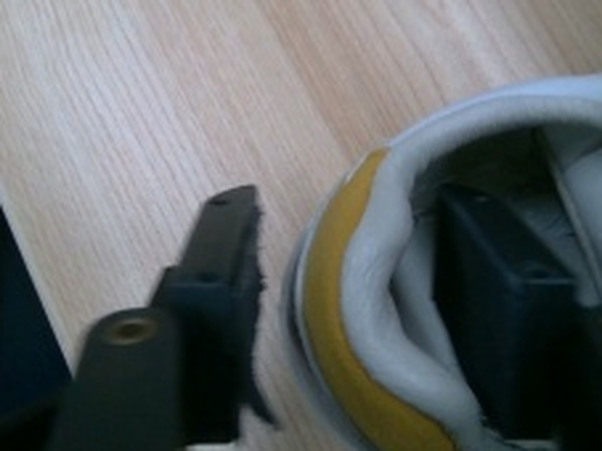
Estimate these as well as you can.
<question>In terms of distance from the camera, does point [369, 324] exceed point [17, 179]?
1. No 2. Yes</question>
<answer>1. No</answer>
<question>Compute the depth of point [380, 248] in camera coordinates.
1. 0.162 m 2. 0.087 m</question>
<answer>2. 0.087 m</answer>
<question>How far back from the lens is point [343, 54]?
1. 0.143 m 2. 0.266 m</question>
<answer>1. 0.143 m</answer>
